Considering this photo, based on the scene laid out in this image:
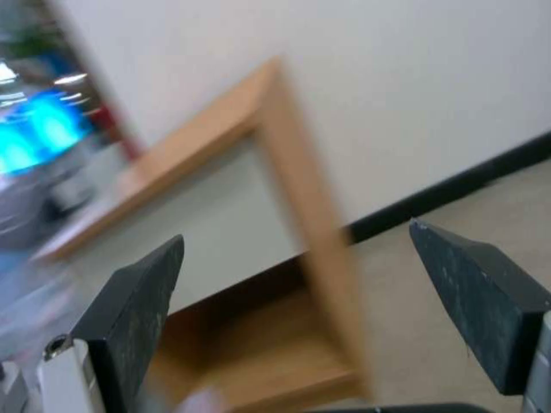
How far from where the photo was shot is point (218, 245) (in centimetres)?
41.0

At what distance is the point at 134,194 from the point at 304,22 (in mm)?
458

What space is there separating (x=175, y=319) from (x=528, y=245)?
77.1cm

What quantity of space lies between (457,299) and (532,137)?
83.5 centimetres

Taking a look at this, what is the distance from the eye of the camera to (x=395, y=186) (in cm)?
75.3

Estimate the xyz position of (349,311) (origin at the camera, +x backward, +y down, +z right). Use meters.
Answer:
(-0.511, 0.142, 0.134)

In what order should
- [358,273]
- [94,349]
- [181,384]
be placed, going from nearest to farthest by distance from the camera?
[94,349] < [181,384] < [358,273]

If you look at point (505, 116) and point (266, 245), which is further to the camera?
point (505, 116)

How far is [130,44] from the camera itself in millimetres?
655

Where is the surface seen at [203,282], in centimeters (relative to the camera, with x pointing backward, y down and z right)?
(-44.3, 8.9, -11.4)

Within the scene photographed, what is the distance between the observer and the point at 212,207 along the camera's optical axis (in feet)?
1.257

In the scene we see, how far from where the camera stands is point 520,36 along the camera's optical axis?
60.3 centimetres

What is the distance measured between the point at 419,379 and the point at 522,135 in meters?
0.531

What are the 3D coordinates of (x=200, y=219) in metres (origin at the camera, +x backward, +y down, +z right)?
(-0.393, 0.013, -0.105)

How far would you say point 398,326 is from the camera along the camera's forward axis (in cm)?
60.4

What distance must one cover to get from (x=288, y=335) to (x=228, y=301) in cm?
24.9

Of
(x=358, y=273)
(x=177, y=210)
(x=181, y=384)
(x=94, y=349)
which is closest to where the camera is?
(x=94, y=349)

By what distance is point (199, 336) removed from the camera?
27.50 inches

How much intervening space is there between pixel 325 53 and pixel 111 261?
1.746 feet

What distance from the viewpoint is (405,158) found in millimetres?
722

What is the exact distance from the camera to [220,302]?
81.5 centimetres

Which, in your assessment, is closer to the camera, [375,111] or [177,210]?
[177,210]

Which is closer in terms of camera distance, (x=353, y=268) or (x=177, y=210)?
(x=177, y=210)
